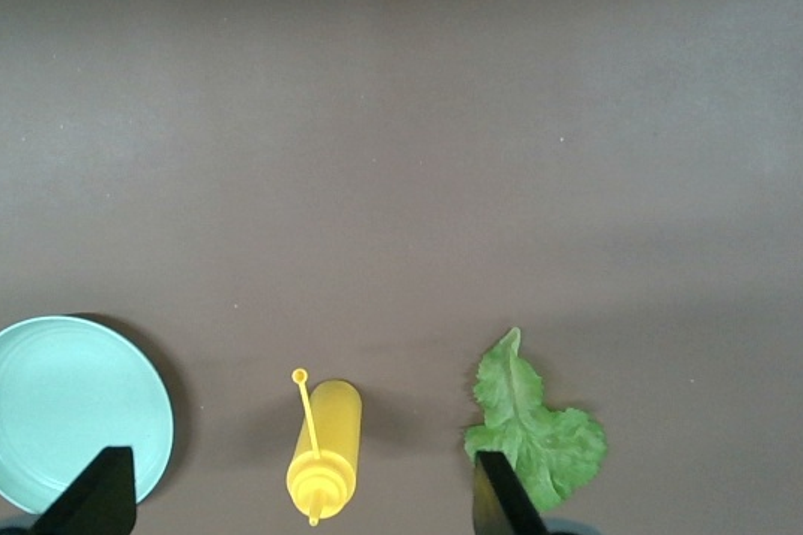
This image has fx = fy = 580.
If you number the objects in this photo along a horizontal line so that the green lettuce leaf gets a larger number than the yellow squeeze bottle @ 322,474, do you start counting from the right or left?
left
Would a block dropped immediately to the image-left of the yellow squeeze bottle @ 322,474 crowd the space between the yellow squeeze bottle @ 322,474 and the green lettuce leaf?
no
